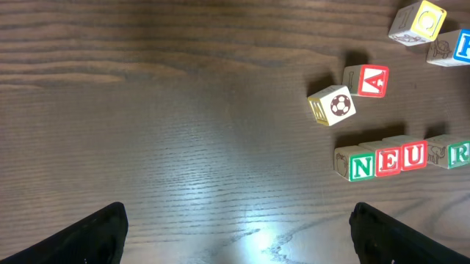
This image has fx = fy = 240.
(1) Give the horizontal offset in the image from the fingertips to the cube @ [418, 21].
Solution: Right by 17.6 cm
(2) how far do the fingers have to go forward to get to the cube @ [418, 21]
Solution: 18.1 cm
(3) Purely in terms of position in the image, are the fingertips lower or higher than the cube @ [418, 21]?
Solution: Lower
